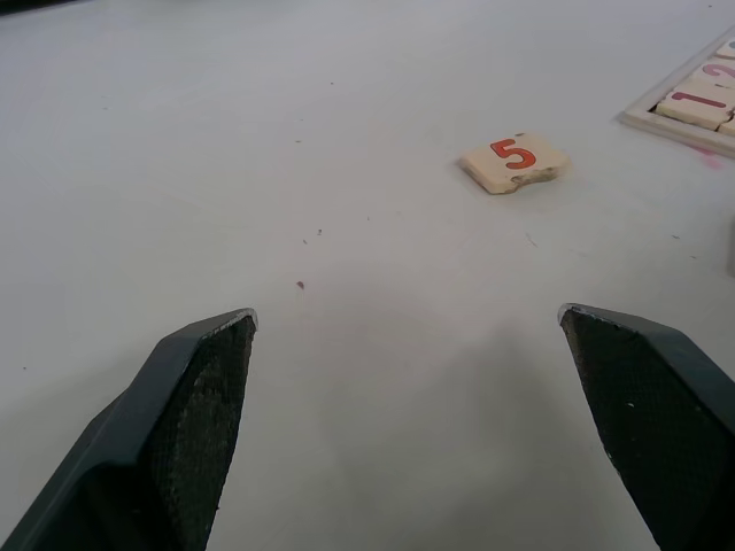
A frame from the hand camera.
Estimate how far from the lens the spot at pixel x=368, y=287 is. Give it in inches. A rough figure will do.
Along the camera's viewing axis, the spot at pixel x=368, y=287 is 6 inches out.
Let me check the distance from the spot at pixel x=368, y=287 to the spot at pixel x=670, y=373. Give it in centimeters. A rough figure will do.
distance from the spot at pixel x=368, y=287 to the spot at pixel x=670, y=373 is roughly 9 centimeters
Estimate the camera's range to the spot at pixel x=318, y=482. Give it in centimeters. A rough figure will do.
The depth of the spot at pixel x=318, y=482 is 10 centimeters.
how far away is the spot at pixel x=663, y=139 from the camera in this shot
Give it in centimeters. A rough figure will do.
Measured from the camera, the spot at pixel x=663, y=139 is 19 centimeters away.
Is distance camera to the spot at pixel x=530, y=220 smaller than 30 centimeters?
yes
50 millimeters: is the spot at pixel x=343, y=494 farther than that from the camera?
yes
